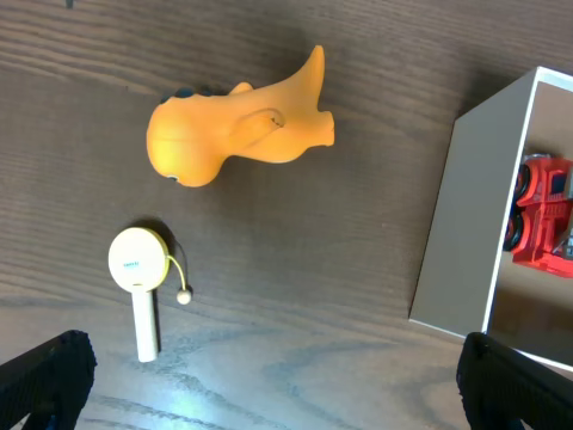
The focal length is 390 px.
Along the approach axis only, how far from the fingertips to the orange toy at [260, 124] in cm? Number only. 18.9
The orange toy at [260, 124]: how far above or below the gripper axis, as the wrist camera sees it in cm? up by 1.2
If I wanted my jaws lined up with the orange toy at [260, 124], how far would I slide sideways in cm? left by 0.6
